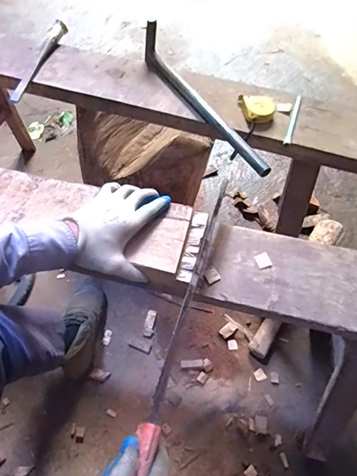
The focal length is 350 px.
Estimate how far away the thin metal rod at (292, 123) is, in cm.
68.1
